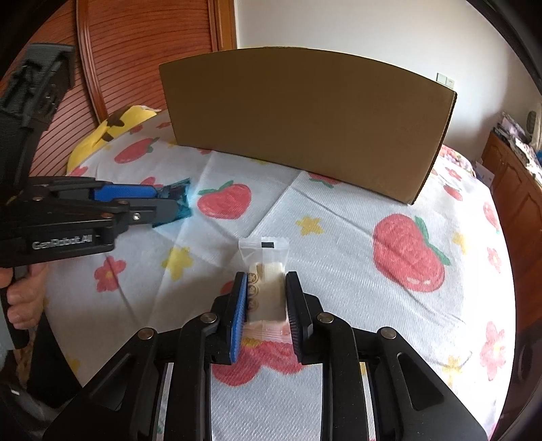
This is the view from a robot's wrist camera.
The camera is separated from pixel 326,223 by 16.0 cm.
With the white snack at 266,288 set to zero depth, pixel 286,186 sits at 7.9 cm.
Going straight from pixel 326,223 to the white snack at 266,288 covers 7.7 cm.
